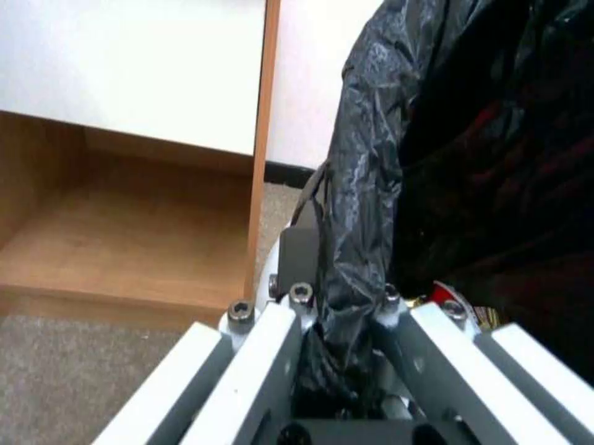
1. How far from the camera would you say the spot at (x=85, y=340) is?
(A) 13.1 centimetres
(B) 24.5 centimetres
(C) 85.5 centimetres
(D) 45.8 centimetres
(D)
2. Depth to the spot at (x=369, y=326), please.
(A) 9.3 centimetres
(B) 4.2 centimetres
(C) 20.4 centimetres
(A)
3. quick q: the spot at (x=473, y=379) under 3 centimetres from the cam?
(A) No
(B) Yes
(A)
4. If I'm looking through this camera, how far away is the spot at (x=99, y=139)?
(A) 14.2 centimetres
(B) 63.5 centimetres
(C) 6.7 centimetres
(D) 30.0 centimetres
(B)
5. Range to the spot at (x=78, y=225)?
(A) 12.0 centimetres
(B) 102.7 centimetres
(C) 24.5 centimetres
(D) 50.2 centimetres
(D)
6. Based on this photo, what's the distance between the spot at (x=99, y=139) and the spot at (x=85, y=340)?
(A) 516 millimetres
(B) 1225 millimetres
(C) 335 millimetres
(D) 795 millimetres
(C)
